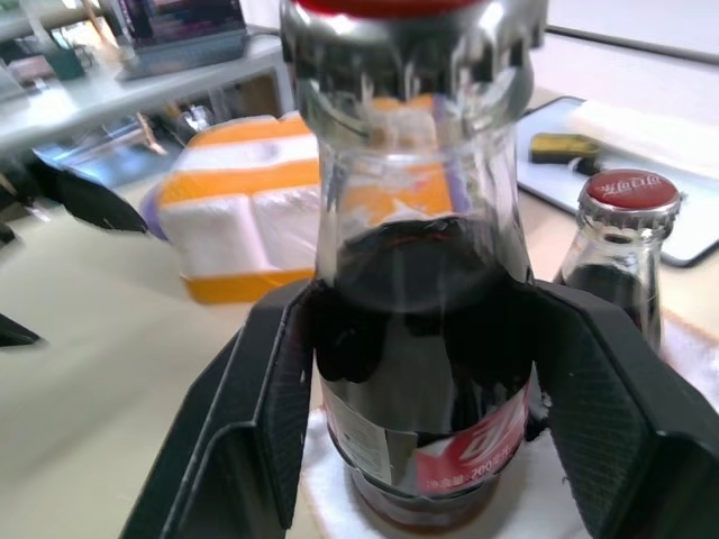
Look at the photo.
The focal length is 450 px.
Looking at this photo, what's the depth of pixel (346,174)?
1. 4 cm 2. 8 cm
2. 8 cm
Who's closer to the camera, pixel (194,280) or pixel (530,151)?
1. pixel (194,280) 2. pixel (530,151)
1. pixel (194,280)
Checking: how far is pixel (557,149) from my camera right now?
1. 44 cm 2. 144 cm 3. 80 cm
1. 44 cm
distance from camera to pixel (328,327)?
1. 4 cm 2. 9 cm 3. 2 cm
2. 9 cm
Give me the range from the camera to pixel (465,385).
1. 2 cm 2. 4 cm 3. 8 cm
3. 8 cm
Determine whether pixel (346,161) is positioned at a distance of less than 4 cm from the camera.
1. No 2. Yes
1. No
